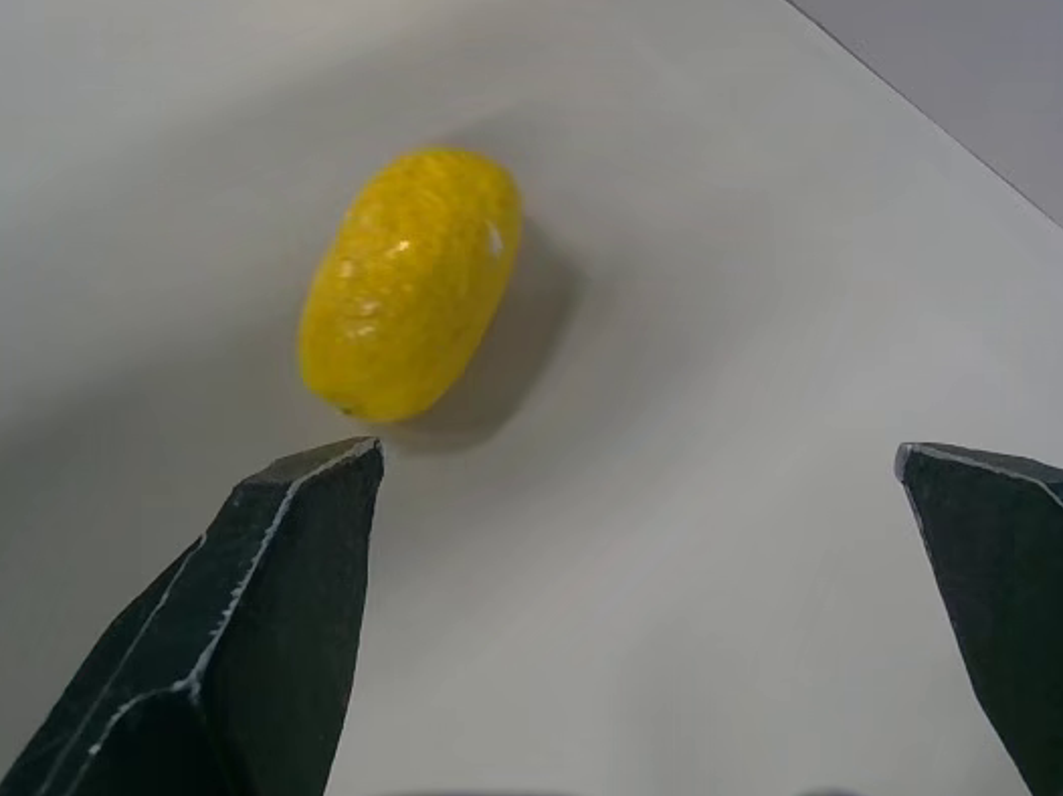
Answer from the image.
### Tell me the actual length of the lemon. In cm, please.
7.4 cm

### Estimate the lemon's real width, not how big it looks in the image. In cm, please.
4.3 cm

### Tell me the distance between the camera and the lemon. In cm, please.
18.7 cm

